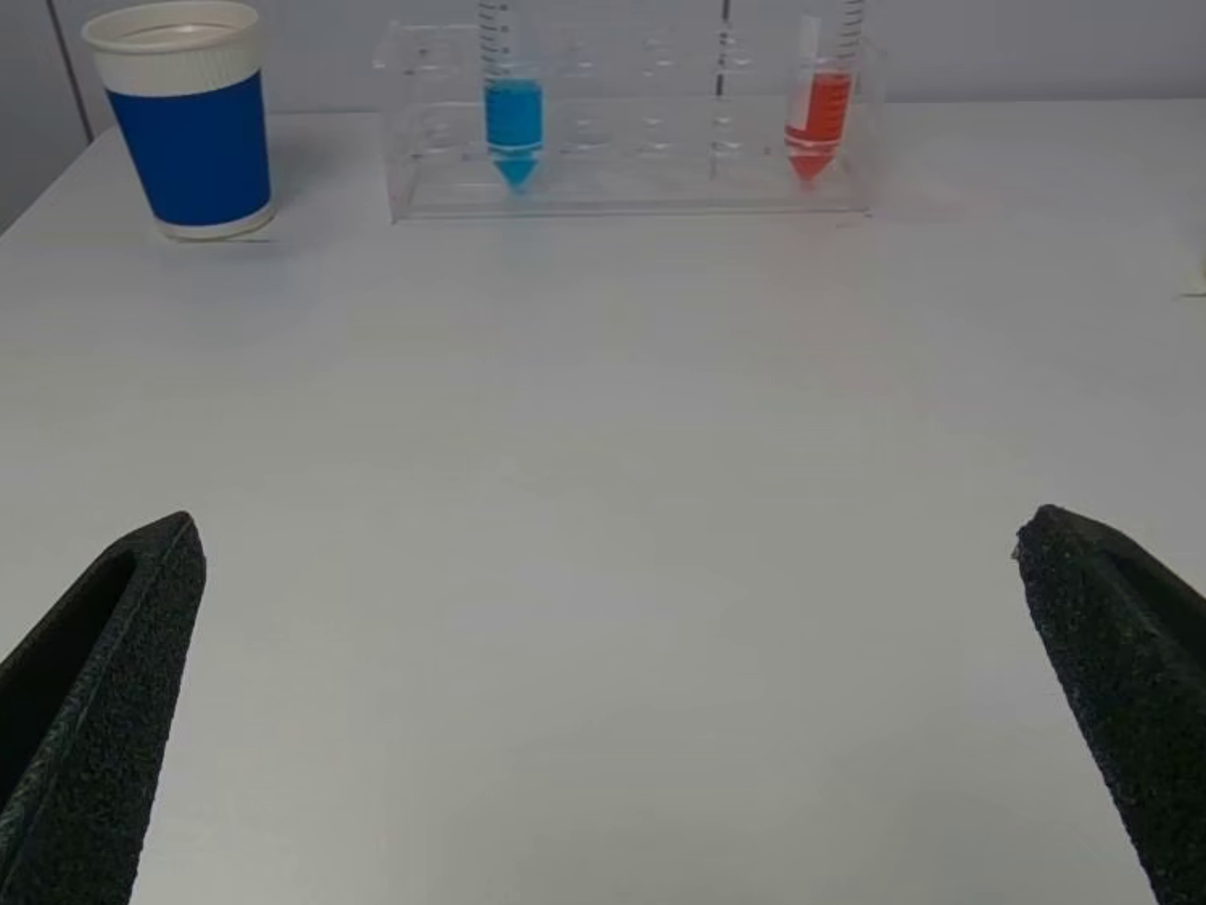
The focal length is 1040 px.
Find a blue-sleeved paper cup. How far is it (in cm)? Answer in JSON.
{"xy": [176, 50], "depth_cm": 43.8}
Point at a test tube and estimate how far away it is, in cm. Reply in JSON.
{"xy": [512, 90], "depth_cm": 50.1}
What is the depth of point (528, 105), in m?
0.505
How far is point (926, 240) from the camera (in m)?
0.489
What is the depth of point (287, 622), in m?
0.304
